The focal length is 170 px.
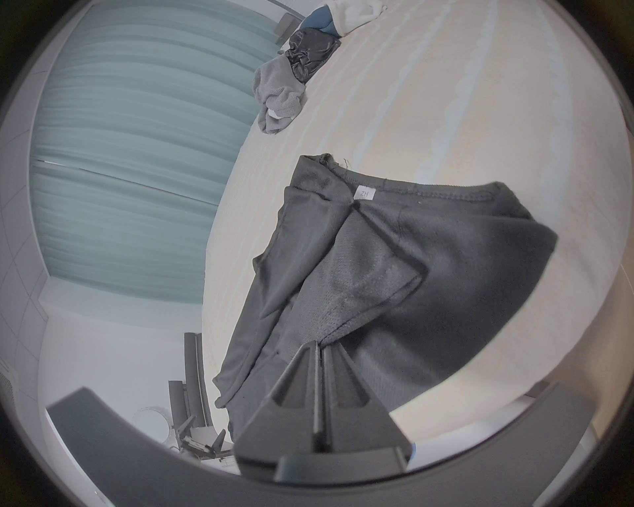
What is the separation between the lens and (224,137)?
1102mm

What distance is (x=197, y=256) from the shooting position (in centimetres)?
173.2

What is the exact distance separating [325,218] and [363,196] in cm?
3.9

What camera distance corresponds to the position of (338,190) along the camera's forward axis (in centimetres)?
15.3

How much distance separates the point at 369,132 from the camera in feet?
0.488

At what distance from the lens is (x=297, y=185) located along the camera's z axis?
8.12 inches

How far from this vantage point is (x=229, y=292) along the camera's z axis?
41.9 cm

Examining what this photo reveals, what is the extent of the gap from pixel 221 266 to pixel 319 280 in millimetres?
559

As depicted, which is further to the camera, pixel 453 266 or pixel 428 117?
pixel 428 117

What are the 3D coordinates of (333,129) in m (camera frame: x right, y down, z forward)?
(0.022, -0.164, 0.196)

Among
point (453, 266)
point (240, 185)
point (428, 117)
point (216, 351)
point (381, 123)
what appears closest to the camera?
point (453, 266)

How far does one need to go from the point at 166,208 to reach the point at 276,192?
1671 mm

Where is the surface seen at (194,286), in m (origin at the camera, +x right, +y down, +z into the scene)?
(-1.677, 0.452, 2.020)

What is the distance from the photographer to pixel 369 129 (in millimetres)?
149

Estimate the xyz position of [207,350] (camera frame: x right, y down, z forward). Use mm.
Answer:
(-495, 437, 629)

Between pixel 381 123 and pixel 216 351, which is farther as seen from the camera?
pixel 216 351

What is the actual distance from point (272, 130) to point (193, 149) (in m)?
1.239

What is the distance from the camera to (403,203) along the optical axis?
0.112m

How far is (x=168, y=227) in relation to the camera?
136.9cm

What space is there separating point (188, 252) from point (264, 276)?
1982 millimetres

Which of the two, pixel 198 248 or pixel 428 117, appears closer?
pixel 428 117

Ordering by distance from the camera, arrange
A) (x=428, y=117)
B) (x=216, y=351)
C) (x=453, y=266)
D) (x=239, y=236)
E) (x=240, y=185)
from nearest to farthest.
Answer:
(x=453, y=266)
(x=428, y=117)
(x=239, y=236)
(x=216, y=351)
(x=240, y=185)

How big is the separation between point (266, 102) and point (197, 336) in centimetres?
259.0
